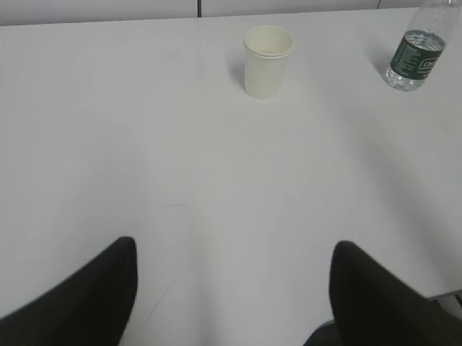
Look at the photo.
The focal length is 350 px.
Prompt: How long is the paper cup?
Response: About 10.1 cm.

Prompt: How far is the bottle seen at (424, 41) located from the paper cup seen at (268, 43)?
Response: They're about 21.9 cm apart.

Prompt: Looking at the picture, what's the actual width of the paper cup?
Response: I'd say 5.6 cm.

